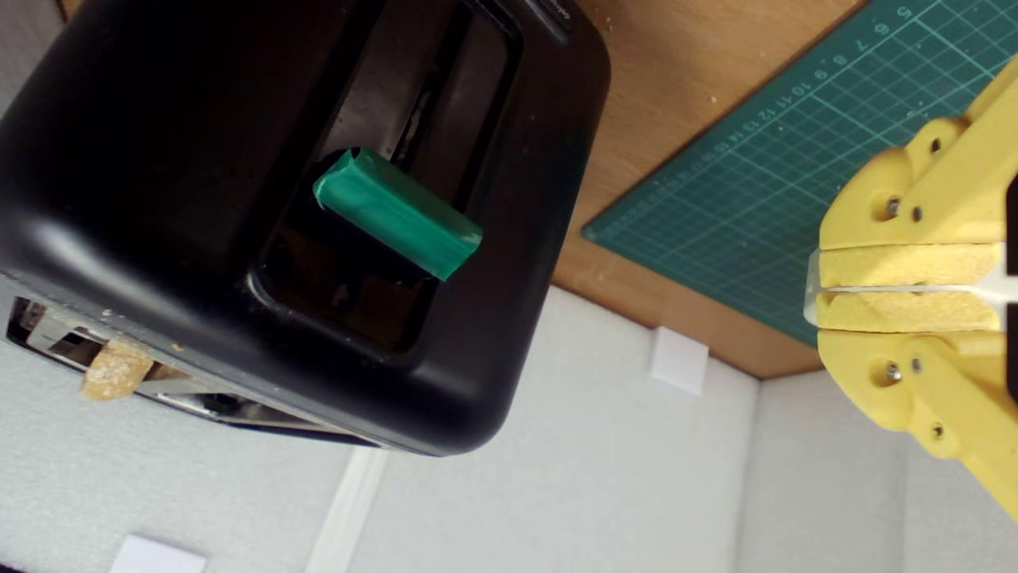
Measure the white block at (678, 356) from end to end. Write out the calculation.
Physical size ≈ 6.8 cm
Edge pixels: (670, 384), (685, 336)
Size in the image = sqrt((685 - 670)^2 + (384 - 336)^2) = 50 px
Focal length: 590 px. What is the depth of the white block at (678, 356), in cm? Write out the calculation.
Depth = focal length * physical size / size in the image = 590 * 6.8 / 50 = 80.2 cm
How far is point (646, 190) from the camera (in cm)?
53.8
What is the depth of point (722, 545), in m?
0.74
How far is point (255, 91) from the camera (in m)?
0.22
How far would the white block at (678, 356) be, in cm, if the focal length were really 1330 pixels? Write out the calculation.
Depth = focal length * physical size / size in the image = 1330 * 6.8 / 50 = 180.9 cm
